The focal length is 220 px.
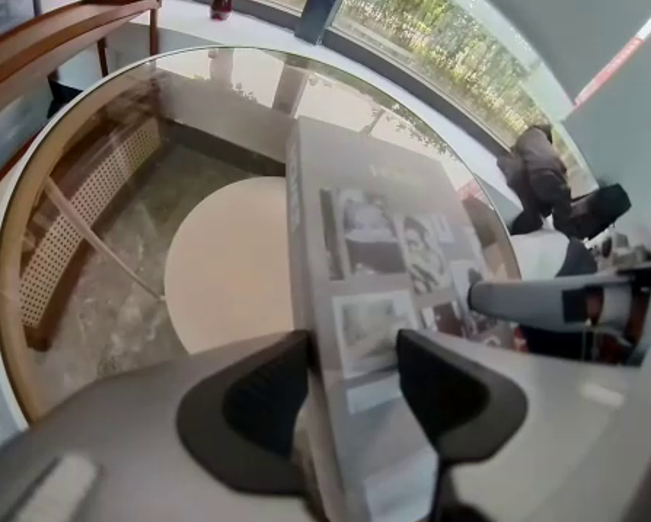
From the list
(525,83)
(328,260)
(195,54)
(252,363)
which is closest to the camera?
(252,363)

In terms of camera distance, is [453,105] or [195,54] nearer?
[195,54]

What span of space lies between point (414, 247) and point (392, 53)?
2.725 feet

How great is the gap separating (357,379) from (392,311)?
0.126ft

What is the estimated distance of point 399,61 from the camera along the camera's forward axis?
1.816ft

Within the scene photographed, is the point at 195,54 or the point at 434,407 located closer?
the point at 434,407

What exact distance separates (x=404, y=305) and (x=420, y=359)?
3.8 centimetres

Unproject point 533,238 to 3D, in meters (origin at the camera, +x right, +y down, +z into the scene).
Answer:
(0.730, -0.052, 0.577)

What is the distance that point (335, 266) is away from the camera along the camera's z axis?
111mm

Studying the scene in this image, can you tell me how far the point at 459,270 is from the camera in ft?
0.444

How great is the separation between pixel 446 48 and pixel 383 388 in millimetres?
944

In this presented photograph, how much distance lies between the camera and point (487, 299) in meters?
0.128

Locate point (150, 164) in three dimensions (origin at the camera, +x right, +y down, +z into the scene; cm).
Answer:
(-51.2, -25.5, 51.2)

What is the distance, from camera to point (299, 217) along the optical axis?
116mm

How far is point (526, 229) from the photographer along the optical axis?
619mm

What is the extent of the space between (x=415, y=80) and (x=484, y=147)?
0.398 m

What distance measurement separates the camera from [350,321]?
0.361 feet

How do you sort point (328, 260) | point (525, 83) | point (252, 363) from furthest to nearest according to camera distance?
point (525, 83) > point (328, 260) > point (252, 363)

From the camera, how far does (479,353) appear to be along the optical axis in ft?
0.210

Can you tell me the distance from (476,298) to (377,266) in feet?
0.279

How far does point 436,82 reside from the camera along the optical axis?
583 mm

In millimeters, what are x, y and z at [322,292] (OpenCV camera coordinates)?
(-2, 16, 113)
